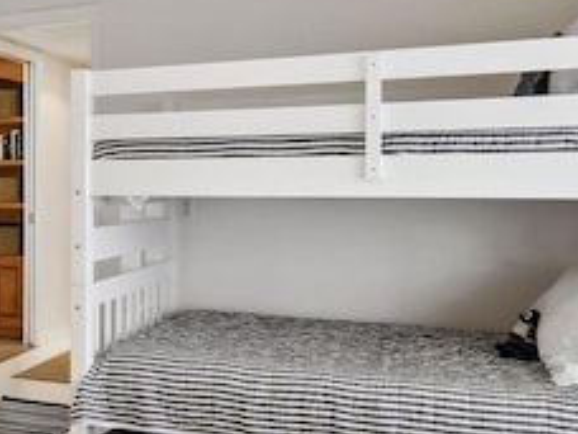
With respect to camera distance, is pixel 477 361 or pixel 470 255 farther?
pixel 470 255

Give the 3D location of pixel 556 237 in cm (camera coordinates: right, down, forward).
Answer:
(102, 7, 323)

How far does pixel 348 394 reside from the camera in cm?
225

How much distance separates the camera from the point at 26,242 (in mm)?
4781

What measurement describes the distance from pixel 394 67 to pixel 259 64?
0.41 metres

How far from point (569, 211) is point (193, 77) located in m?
1.66

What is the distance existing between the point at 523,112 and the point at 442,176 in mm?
275

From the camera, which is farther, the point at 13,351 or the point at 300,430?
the point at 13,351

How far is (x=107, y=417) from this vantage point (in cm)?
238

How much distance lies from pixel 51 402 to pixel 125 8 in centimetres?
205

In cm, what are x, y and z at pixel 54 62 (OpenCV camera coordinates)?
(-166, -109, 486)

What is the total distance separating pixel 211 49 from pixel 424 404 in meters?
1.99

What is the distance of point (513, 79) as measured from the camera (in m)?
3.20

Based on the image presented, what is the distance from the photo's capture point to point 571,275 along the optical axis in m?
2.81

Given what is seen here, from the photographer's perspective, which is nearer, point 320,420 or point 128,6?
point 320,420

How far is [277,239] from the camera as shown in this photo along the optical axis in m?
3.44

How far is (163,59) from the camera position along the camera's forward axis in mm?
3531

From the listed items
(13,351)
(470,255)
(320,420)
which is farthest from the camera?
(13,351)

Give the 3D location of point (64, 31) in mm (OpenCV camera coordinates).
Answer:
(-1365, -1125, 4182)

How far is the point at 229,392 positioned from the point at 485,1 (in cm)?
201

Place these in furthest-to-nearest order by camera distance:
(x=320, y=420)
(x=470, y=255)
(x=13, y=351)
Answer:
(x=13, y=351) > (x=470, y=255) > (x=320, y=420)

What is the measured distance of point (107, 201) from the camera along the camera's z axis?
9.04 feet

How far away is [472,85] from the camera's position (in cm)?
321
